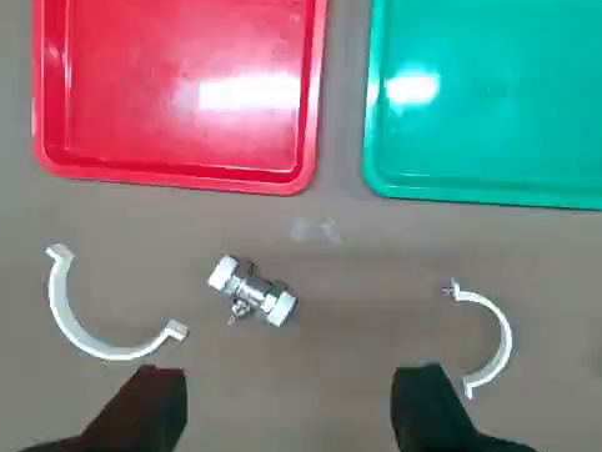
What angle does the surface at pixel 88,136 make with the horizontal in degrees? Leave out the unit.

0

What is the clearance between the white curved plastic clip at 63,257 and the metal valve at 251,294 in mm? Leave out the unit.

57

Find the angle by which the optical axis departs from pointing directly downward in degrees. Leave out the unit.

9

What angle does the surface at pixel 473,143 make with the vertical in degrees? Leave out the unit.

89

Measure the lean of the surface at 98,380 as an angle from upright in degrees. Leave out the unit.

90

